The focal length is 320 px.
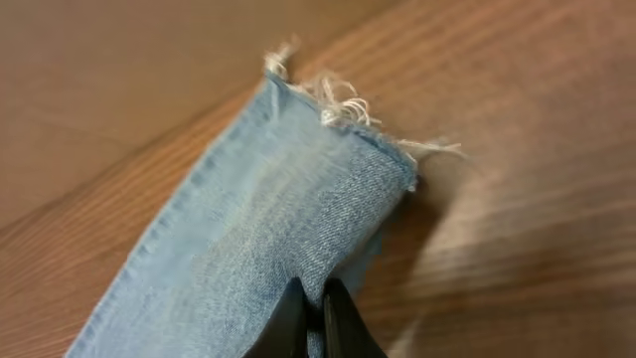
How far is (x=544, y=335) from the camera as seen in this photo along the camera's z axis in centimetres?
12.9

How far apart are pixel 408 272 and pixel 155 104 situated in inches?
7.96

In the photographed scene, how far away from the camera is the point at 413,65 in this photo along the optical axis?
0.179 m

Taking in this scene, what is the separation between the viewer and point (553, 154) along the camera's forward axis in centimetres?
14.0

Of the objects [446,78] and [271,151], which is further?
[271,151]

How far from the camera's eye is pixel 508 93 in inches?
6.04

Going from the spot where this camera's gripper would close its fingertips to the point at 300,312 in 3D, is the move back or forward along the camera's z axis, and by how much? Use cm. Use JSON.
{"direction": "back", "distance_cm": 2.4}

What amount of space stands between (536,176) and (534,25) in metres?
0.075

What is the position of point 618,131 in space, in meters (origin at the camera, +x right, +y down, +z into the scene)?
(0.125, -0.019, 0.131)

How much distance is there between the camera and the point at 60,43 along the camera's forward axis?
0.545 ft

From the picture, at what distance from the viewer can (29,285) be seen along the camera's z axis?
326 millimetres

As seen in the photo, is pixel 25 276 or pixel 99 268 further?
pixel 25 276

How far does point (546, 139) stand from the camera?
142mm

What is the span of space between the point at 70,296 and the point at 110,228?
7.6cm

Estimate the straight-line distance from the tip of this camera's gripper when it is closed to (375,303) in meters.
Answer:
0.079

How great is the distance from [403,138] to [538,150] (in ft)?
0.199

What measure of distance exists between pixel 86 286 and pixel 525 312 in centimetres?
32.4

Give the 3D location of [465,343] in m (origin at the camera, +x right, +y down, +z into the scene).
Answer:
(0.066, 0.073, 0.141)

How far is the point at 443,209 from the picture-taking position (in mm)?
156

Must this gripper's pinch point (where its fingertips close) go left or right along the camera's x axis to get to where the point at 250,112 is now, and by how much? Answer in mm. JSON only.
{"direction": "left", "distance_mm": 43}

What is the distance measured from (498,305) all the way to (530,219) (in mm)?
40

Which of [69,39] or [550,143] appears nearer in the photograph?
[550,143]

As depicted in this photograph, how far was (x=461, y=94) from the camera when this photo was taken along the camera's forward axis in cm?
16.4

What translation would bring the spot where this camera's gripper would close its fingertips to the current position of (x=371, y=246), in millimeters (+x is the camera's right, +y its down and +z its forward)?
(30, 1, 75)

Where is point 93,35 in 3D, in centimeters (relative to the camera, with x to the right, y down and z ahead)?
(-11.5, -7.4, 16.7)

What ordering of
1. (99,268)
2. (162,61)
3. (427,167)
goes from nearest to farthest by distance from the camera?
(427,167) < (162,61) < (99,268)

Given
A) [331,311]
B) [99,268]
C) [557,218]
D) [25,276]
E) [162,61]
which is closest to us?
[331,311]
